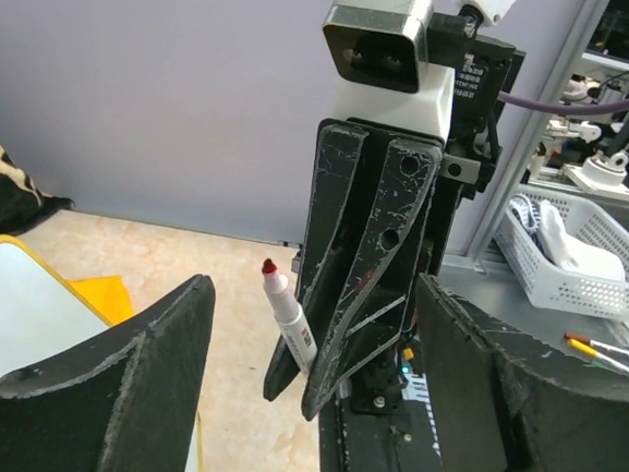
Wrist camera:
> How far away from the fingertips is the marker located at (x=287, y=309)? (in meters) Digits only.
0.014
